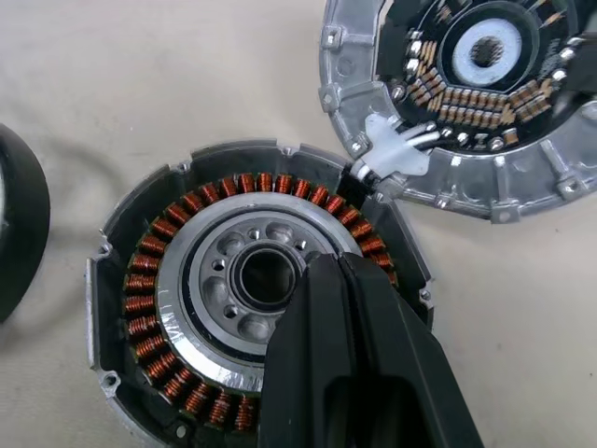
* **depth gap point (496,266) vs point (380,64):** 1.3 inches
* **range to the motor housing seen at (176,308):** 3.9 inches
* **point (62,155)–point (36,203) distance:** 2.0 inches
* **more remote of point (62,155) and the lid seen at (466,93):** point (62,155)
